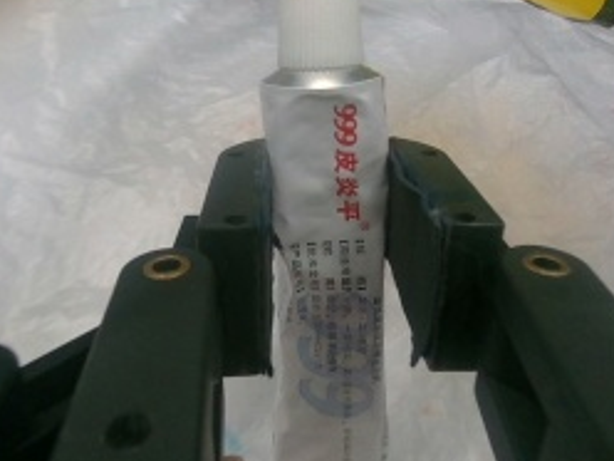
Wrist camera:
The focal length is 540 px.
The point at <48, 234> is it farther from camera than the silver tube at <320, 120>?
1) Yes
2) No
1) Yes
Say the depth of the bag at <23, 172>.
1) 2 inches
2) 4 inches
3) 8 inches
4) 1 inch
3) 8 inches
Which sits in front relative to the camera, the point at <159, 231> or the point at <315, 187>?
1) the point at <159, 231>
2) the point at <315, 187>
2) the point at <315, 187>
What distance separates the silver tube at <320, 120> from the bag at <23, 172>?
1) 4 inches
2) 16 inches
3) 10 inches
4) 6 inches
4) 6 inches
The point at <439, 16> is how far from the camera?
1) 5 inches
2) 10 inches
2) 10 inches
